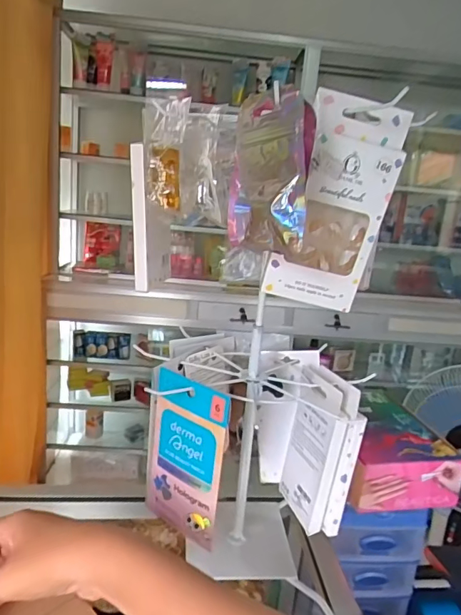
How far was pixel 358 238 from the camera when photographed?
33.9 cm

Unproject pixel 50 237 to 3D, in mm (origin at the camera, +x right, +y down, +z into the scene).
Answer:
(-705, -272, 1848)

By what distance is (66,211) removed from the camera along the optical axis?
1.97 m

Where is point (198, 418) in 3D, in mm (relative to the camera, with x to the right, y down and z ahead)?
(-27, 91, 389)

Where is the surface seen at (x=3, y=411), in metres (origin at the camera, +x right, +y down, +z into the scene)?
(-0.704, 0.322, 1.463)

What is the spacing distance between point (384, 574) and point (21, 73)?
147.8cm

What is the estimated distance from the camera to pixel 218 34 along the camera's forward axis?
70.04 inches

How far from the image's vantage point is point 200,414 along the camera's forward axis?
38.7 cm

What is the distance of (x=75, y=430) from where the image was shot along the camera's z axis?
7.310ft

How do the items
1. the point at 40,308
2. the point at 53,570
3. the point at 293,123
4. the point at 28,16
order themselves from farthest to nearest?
the point at 40,308, the point at 28,16, the point at 53,570, the point at 293,123

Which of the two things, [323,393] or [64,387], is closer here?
[323,393]

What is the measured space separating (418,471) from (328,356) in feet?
4.60

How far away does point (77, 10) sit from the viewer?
1.75 m

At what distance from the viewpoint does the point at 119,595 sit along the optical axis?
308 mm

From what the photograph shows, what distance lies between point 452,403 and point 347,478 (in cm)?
111.0

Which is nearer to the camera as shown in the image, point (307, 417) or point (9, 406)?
point (307, 417)

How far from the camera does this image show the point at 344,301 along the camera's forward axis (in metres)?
0.35

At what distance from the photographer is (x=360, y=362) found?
2088 millimetres

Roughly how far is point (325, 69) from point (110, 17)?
1059 mm

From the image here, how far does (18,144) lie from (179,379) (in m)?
1.22

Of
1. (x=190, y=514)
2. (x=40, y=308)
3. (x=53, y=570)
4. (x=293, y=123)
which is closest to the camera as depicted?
(x=293, y=123)

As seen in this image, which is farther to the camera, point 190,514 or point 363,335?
point 363,335

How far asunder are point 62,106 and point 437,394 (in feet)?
5.60
